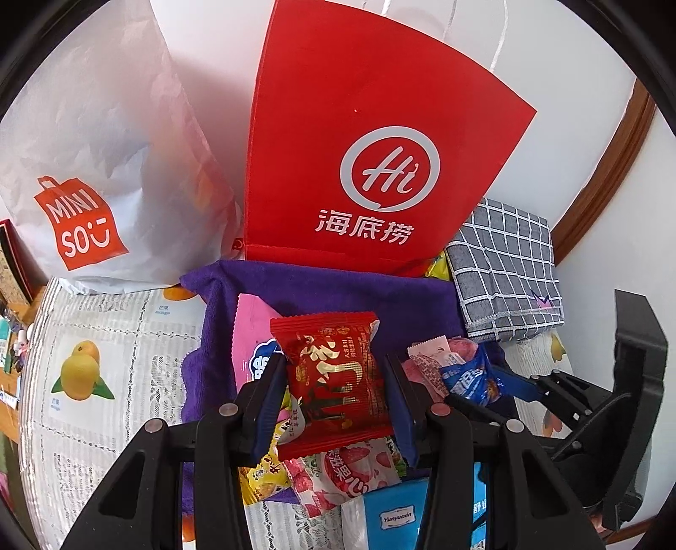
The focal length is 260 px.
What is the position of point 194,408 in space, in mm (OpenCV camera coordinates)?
(-104, 86, 161)

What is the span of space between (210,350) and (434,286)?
10.27 inches

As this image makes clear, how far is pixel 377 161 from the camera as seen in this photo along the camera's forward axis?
0.180 metres

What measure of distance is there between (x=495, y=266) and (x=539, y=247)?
19.5cm

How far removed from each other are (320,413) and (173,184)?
18.4 cm

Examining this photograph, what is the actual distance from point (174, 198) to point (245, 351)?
131mm

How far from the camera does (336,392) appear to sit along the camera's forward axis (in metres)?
0.103

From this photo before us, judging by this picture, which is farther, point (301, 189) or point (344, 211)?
point (344, 211)

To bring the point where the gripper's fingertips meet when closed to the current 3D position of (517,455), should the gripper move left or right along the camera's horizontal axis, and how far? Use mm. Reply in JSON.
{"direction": "right", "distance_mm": 53}

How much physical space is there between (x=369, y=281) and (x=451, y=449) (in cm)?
23.2

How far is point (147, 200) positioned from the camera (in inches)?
5.53

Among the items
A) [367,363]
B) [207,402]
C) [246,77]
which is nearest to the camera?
[367,363]

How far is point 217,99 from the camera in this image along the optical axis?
0.208 metres

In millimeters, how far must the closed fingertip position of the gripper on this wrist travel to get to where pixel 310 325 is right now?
23

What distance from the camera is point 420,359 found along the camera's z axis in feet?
0.729

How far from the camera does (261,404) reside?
0.083m

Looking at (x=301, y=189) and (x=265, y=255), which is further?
(x=265, y=255)

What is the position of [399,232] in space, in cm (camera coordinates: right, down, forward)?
(6.5, -6.1, 24.9)

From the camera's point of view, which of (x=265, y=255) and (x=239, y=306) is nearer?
(x=239, y=306)

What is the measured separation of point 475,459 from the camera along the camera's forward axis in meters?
0.061

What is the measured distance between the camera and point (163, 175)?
14.1cm

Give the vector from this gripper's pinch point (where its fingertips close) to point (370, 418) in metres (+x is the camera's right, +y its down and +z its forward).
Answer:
(0.017, 0.021, -0.025)

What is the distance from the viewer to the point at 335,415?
0.103m

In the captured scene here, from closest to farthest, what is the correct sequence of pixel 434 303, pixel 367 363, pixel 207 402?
1. pixel 367 363
2. pixel 207 402
3. pixel 434 303

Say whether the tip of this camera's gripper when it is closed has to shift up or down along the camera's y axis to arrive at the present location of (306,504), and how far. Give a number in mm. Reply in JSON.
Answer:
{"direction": "down", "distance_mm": 110}

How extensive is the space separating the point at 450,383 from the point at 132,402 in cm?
27.1

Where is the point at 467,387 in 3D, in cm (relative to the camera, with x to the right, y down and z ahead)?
(10.0, 7.0, 16.6)
